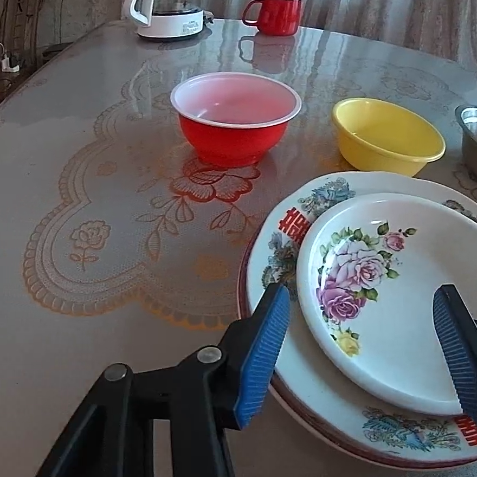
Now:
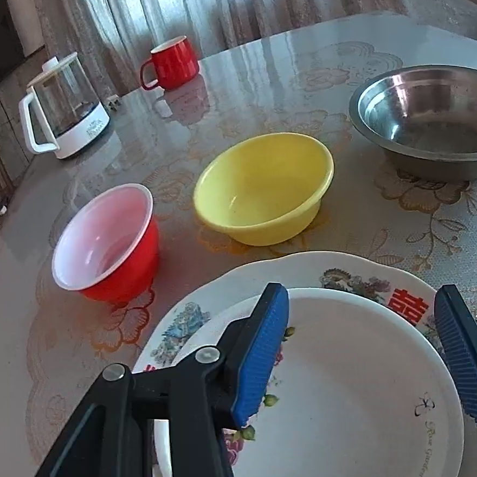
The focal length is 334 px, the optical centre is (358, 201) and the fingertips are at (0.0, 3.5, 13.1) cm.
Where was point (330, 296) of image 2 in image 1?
[454, 214]
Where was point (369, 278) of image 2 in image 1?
[476, 215]
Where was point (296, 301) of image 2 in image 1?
[428, 209]
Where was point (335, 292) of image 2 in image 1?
[457, 213]
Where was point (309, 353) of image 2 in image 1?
[427, 250]
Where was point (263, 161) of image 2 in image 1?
[387, 118]
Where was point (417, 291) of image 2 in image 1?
out of view
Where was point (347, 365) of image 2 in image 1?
[452, 267]
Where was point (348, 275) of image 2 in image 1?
[462, 208]
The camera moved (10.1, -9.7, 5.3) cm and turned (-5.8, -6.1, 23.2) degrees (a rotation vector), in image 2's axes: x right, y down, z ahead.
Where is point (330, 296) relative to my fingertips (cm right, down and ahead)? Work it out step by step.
Same point in image 1: (454, 214)
Lens distortion: small
Without the rotation = (454, 214) rotated by (5.8, 6.1, -23.2) degrees = (484, 133)
Disparity in y = 133 − 296 = -163 px
Pixels from centre = 133 − 201 = -68 px
Depth = (focal length × move down − pixels from centre × move ahead) ÷ disparity = (334 × (-9.7) − (-68) × 5.3) ÷ (-163) = (-3239.8 − (-360.4)) ÷ (-163) = -2879.4 ÷ (-163) = 17.7 cm
Right of the camera = (x − centre x) × depth ÷ focal length = (330 − 358) × 17.7 ÷ 334 = -1.5 cm
Down from the camera = (y − centre y) × depth ÷ focal length = (296 − 201) × 17.7 ÷ 334 = 5.0 cm
From the fingertips = (right, down, depth) − fingertips = (-1.5, 5.0, 17.7) − (0.0, 3.5, 13.1) = (-1.5, 1.5, 4.6) cm
Between the fingers? no
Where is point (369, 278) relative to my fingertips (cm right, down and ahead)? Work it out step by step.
Same point in image 1: (476, 215)
Lens distortion: small
Without the rotation = (476, 215) rotated by (5.8, 6.1, -23.2) degrees = (507, 124)
Disparity in y = 124 − 278 = -154 px
Pixels from centre = 124 − 201 = -77 px
Depth = (focal length × move down − pixels from centre × move ahead) ÷ disparity = (334 × (-9.7) − (-77) × 5.3) ÷ (-154) = (-3239.8 − (-408.1)) ÷ (-154) = -2831.7 ÷ (-154) = 18.4 cm
Right of the camera = (x − centre x) × depth ÷ focal length = (369 − 358) × 18.4 ÷ 334 = 0.6 cm
Down from the camera = (y − centre y) × depth ÷ focal length = (278 − 201) × 18.4 ÷ 334 = 4.2 cm
From the fingertips = (right, down, depth) − fingertips = (0.6, 4.2, 18.4) − (0.0, 3.5, 13.1) = (0.6, 0.7, 5.3) cm
Between the fingers? no
